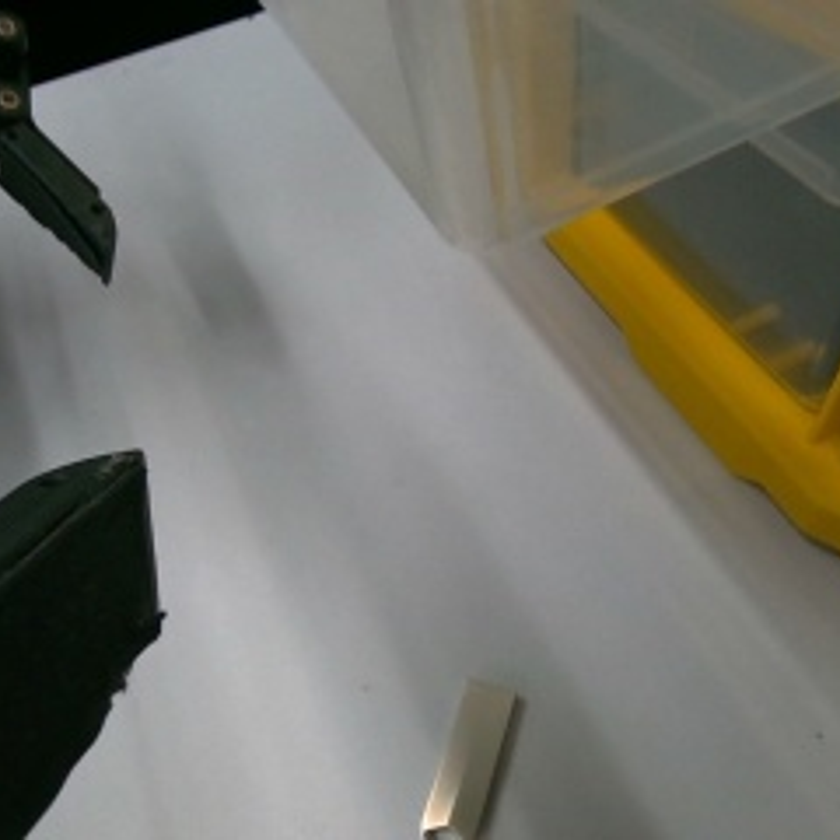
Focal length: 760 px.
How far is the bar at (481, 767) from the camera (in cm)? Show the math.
True size: about 1.4 cm
Endpoints: (444, 756), (504, 775)
Apparent size = sqrt((504 - 444)^2 + (775 - 756)^2) = 63 px
Distance = focal length * true size / apparent size = 760 * 1.4 / 63 = 16.9 cm
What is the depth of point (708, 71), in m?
0.094
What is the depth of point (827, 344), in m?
0.173
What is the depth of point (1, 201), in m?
0.332
